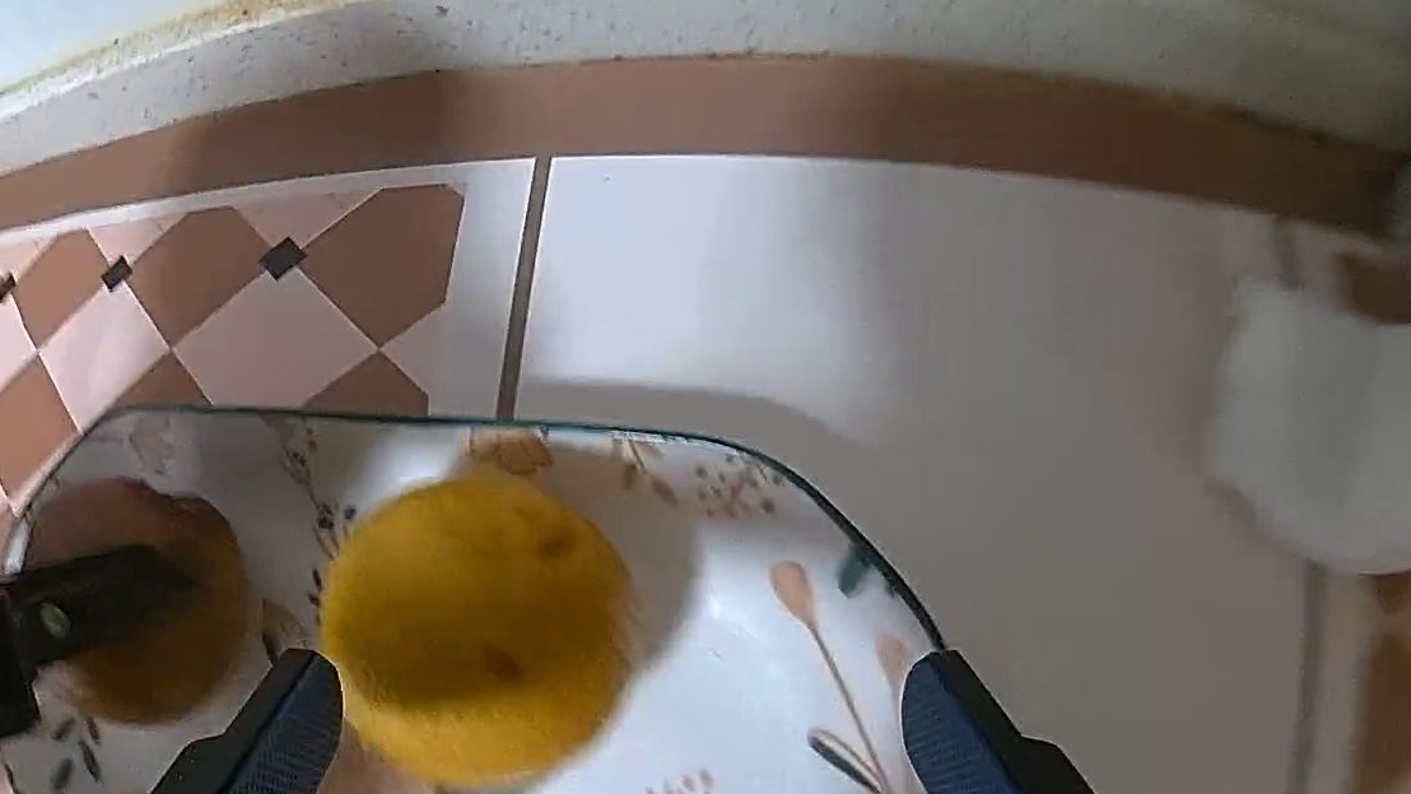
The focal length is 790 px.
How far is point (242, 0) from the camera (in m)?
0.20
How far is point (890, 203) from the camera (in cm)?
18.9
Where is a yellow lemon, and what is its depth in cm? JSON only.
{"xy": [471, 612], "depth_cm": 13.0}
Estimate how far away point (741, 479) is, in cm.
15.4
